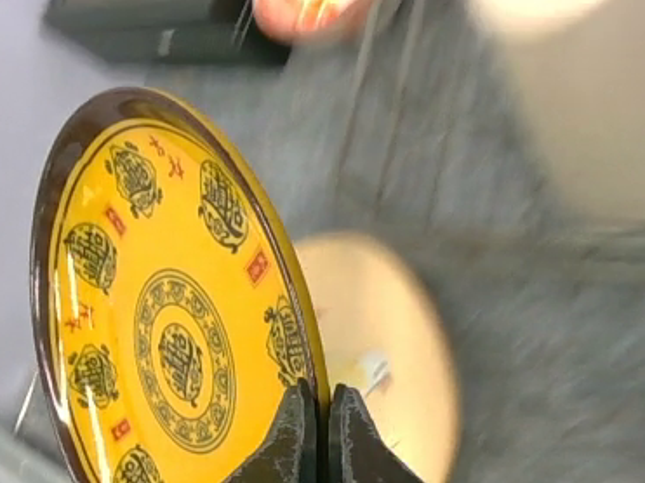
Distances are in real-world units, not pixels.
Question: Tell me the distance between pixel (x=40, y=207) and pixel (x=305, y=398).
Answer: Looks like 0.129 m.

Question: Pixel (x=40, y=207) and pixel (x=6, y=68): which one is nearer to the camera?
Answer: Pixel (x=40, y=207) is closer.

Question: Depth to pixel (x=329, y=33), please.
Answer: I'd estimate 0.443 m.

